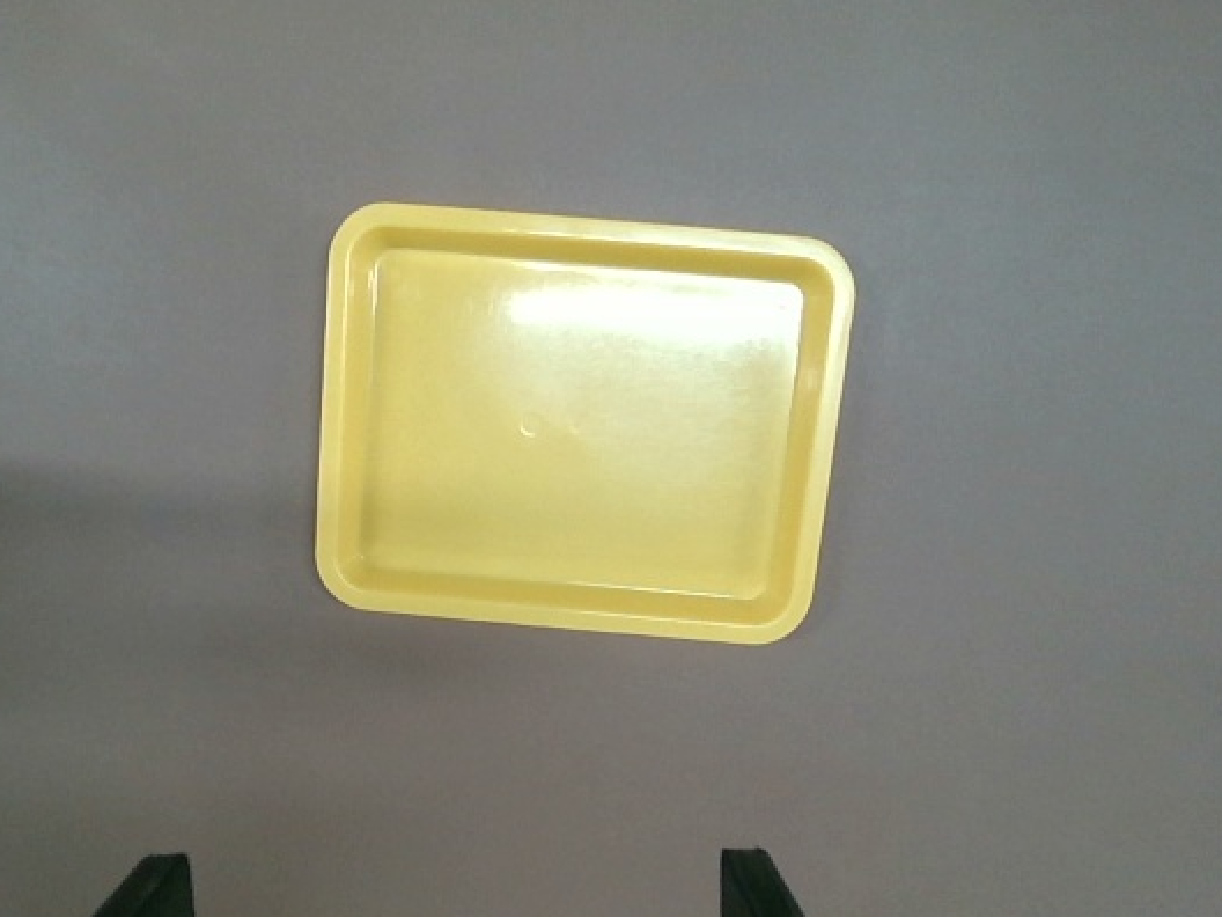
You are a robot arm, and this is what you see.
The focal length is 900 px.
Tell me how wide the shallow yellow plastic tray at <582, 411> is. (in mm) Reply in plain English. Edge to edge, the shallow yellow plastic tray at <582, 411> spans 331 millimetres.
